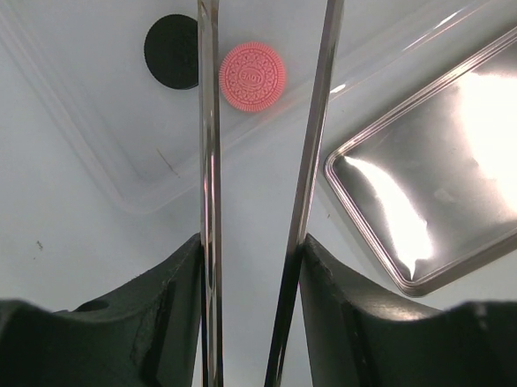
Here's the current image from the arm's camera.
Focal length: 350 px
Q: If the image were rotated 180 degrees, which side would the black cookie at pixel (171, 52) be on, right or left?
A: right
Q: To widen the gap between the pink cookie at pixel (253, 76) and the black cookie at pixel (171, 52), which way in the picture should the pink cookie at pixel (253, 76) be slid, left or right?
A: right
